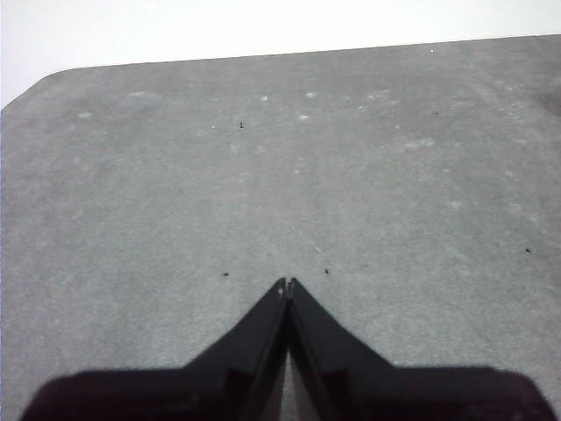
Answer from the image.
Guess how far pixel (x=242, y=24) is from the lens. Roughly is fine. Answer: ~65 cm.
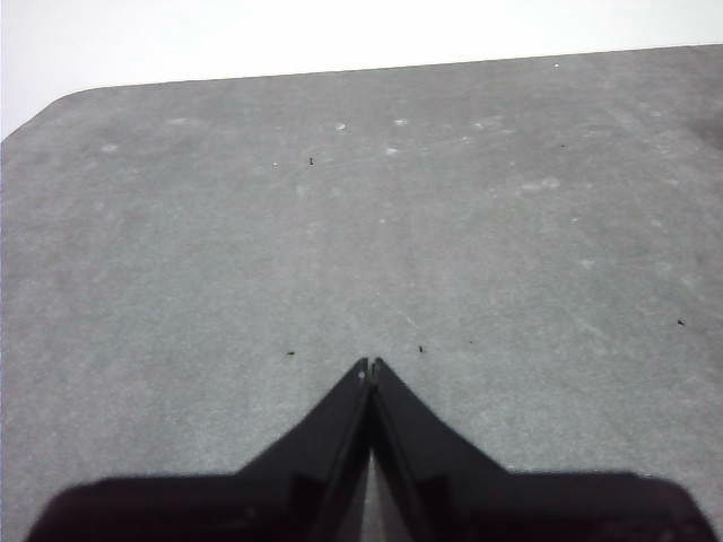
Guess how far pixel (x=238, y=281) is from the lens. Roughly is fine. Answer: ~33 cm.
